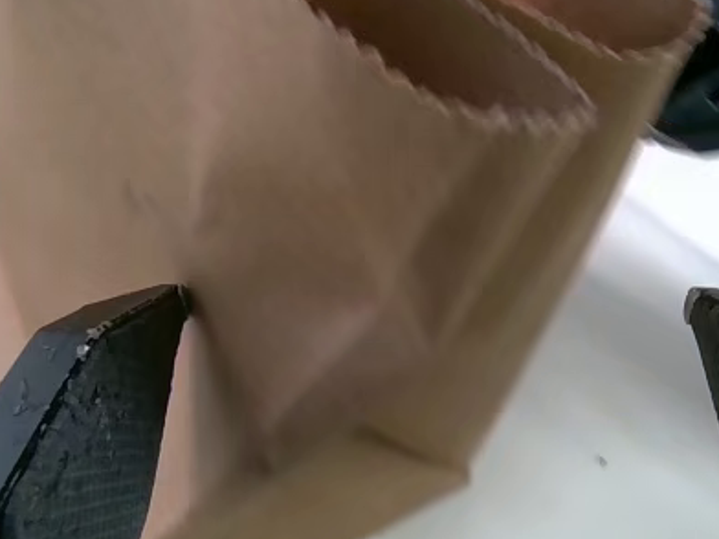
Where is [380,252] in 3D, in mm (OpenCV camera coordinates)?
(2, -2, 71)

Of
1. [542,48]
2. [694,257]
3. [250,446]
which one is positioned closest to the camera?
[542,48]

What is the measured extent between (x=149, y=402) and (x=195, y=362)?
19 mm

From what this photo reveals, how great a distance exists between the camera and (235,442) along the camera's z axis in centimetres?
9.9

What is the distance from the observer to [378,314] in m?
0.076

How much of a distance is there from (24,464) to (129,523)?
22 mm

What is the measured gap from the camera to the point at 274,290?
0.085 meters

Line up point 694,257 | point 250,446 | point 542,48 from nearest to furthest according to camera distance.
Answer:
point 542,48 → point 250,446 → point 694,257

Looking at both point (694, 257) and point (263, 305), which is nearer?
point (263, 305)

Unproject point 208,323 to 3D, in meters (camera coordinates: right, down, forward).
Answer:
(-0.020, 0.007, 0.096)

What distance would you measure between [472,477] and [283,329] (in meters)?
0.121

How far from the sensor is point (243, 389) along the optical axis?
94 mm

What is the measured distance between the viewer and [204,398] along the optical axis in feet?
0.333

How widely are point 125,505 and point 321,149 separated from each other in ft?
0.141

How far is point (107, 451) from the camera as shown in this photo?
0.237 ft

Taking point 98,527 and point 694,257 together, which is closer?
point 98,527

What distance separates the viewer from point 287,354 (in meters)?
0.087

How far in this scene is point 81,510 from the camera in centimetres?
6.7

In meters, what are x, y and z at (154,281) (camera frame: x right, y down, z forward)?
(-0.029, 0.002, 0.104)

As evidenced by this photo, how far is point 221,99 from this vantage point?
0.257 ft

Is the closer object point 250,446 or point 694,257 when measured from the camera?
point 250,446

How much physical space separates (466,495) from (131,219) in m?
0.121
